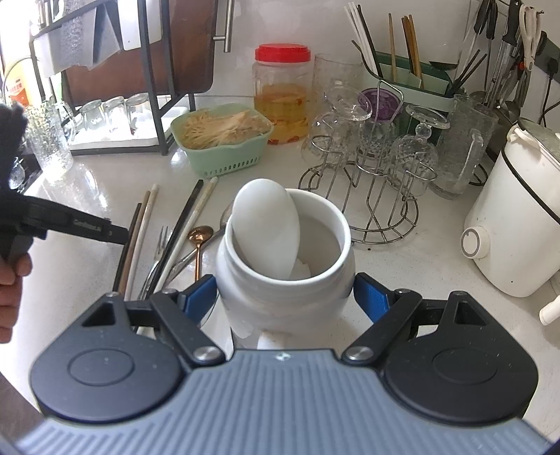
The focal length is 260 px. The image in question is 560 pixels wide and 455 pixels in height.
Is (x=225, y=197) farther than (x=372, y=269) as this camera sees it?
Yes

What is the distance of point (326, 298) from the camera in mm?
112

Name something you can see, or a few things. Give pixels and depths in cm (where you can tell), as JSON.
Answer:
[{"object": "white ceramic spoon", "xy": [266, 228], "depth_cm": 12.7}, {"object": "white cooker", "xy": [515, 224]}, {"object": "chopstick holder", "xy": [413, 77], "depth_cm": 33.9}, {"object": "red-lidded jar", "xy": [282, 95], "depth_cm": 39.3}]

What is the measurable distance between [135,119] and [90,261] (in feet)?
0.98

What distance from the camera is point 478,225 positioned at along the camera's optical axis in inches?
10.22

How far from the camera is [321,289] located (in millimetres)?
108

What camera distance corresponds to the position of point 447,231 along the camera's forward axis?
1.020 ft

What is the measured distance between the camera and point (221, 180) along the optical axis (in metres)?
0.36

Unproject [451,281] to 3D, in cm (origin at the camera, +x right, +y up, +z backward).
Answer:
(19.9, -7.6, -25.5)

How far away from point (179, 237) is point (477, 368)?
292 millimetres

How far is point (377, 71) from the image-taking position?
331 millimetres

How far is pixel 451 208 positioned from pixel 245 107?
374mm

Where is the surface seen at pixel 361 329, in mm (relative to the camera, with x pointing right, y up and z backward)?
(73, -104, -220)

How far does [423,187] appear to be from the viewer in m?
0.33

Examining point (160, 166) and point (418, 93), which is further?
point (160, 166)

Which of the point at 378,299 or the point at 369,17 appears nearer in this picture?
the point at 378,299

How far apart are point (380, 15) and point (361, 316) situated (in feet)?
1.56

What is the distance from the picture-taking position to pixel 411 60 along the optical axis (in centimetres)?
32.6
